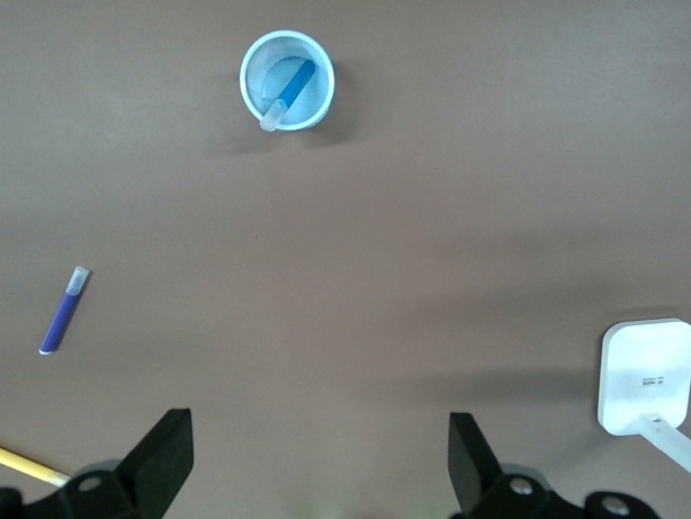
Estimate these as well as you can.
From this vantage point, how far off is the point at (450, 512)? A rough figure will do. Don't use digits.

Sixty-five centimetres

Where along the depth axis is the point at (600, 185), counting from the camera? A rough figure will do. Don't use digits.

Fifty-four centimetres

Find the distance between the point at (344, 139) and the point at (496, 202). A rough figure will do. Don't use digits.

Twenty centimetres

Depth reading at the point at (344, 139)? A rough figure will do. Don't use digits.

Fifty-three centimetres

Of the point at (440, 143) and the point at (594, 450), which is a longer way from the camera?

The point at (594, 450)

